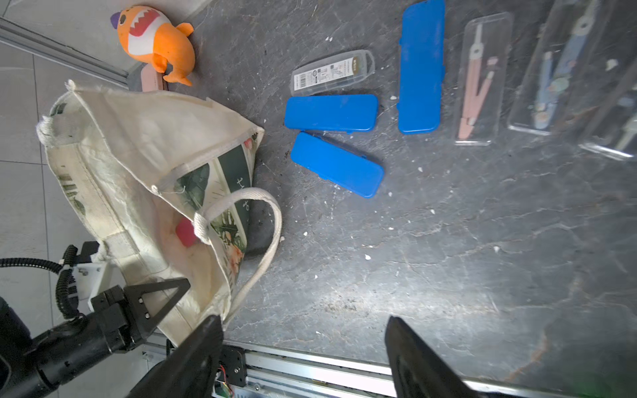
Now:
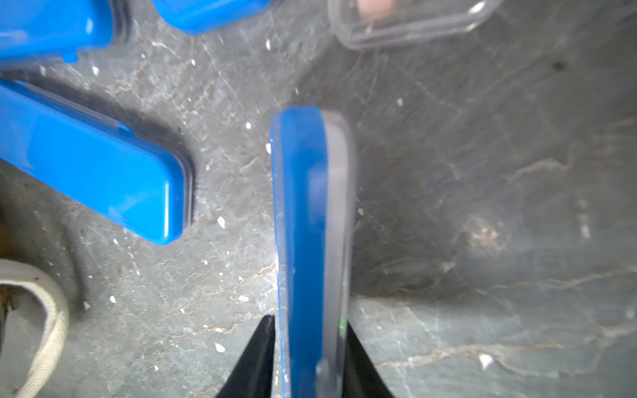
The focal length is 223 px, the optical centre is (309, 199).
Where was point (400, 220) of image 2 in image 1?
[465, 194]
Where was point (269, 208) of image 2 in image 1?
[415, 189]
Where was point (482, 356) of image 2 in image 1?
[494, 246]
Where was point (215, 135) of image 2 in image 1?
[398, 162]
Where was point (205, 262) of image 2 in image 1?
[375, 211]
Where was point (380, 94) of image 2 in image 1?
[461, 156]
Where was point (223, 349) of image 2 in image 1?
[369, 258]
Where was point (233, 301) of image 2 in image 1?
[384, 230]
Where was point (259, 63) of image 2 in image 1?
[422, 144]
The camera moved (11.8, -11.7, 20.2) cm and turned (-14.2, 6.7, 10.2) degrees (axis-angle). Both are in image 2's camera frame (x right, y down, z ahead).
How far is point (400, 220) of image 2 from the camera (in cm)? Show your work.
In image 1: (465, 194)
Lens distortion: small
With the camera's turn undone = (465, 194) rotated by (14.2, -6.7, -10.2) degrees = (428, 115)
Disparity in y = 115 - 220 = -105 px
Pixels from centre = 115 - 199 = -84 px
Depth = (focal length × move down - pixels from centre × move ahead) / disparity = (223 × (-11.7) - (-84) × 20.2) / (-105) = (-2609.1 - (-1696.8)) / (-105) = -912.3 / (-105) = 8.7 cm
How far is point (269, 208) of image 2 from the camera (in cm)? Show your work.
In image 1: (415, 189)
Lens distortion: small
With the camera's turn undone = (415, 189) rotated by (14.2, -6.7, -10.2) degrees = (381, 117)
Disparity in x = 381 - 269 = 112 px
Pixels from centre = 381 - 309 = 72 px
Depth = (focal length × move right - pixels from centre × move ahead) / disparity = (223 × 11.8 - 72 × 20.2) / 112 = (2631.4 - 1454.4) / 112 = 1177 / 112 = 10.5 cm
